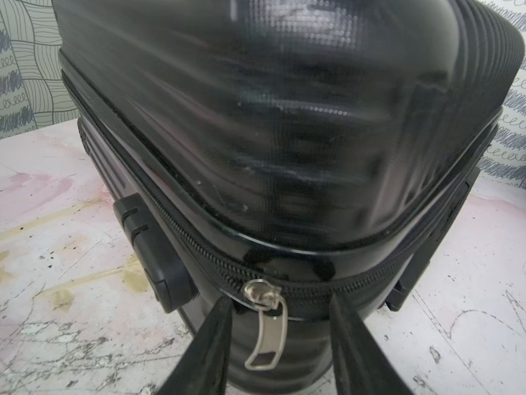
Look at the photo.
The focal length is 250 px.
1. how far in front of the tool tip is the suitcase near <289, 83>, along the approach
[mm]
6 millimetres
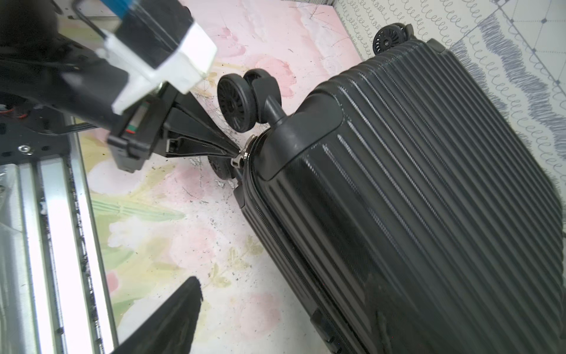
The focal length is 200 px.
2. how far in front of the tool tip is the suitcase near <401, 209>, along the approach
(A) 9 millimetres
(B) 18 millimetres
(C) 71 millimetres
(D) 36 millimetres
(C) 71 millimetres
